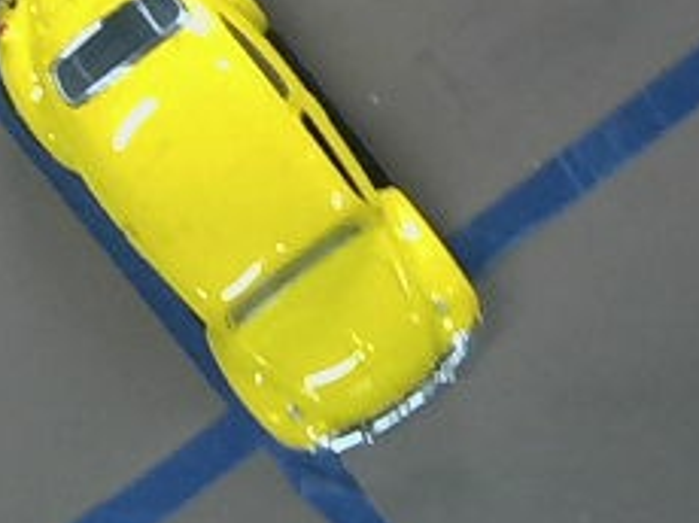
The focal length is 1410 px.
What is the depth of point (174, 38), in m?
0.242
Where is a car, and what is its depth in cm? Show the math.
Pixel: (144, 65)
Edge pixels: (134, 245), (321, 99)
Apparent span = sqrt((321 - 134)**2 + (245 - 99)**2) = 237 px
Actual span ~ 4.2 cm
Depth = focal length * actual span / apparent span = 1410 * 4.2 / 237 = 25.0 cm
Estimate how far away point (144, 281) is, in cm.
28.0
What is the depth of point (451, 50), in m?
0.276
